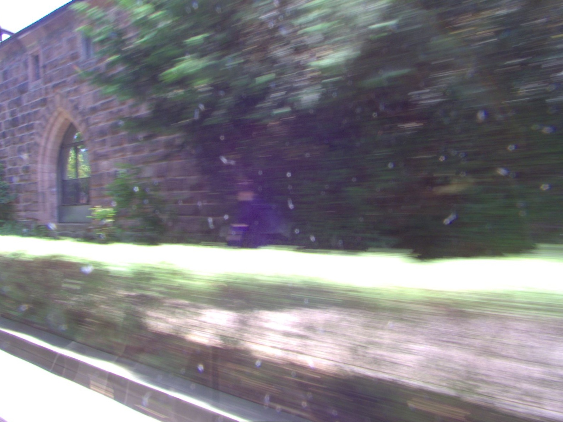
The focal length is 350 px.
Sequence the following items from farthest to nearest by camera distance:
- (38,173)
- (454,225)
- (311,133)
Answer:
(38,173), (311,133), (454,225)

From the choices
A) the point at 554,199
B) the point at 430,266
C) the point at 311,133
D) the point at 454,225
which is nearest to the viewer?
the point at 554,199

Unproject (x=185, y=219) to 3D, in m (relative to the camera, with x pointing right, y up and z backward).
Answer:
(-2.96, -0.27, -10.40)

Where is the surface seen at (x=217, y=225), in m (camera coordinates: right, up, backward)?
(-1.85, -0.39, -9.81)

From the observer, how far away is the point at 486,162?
15.8 feet

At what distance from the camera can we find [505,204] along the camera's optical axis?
469 centimetres

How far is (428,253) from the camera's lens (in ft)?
23.8

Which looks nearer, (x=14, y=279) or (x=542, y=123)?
(x=14, y=279)

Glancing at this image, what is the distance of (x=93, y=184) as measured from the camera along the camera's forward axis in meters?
12.5

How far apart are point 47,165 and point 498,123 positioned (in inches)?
641

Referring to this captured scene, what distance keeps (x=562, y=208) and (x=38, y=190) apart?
17.3m

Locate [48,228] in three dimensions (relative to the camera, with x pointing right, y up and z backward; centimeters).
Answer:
(-1002, -70, -1422)

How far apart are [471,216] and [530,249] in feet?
3.59

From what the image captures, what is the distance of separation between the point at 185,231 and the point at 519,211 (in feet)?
27.1

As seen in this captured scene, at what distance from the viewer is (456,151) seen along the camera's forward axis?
16.6 ft

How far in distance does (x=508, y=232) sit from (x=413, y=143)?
1.72 m

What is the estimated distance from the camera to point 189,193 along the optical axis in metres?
10.3

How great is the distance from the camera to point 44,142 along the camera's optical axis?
562 inches

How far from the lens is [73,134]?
51.3 ft

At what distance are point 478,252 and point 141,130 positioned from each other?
5.72 meters

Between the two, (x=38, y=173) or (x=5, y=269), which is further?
(x=38, y=173)

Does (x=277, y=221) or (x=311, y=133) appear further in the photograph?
(x=311, y=133)

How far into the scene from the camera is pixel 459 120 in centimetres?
489
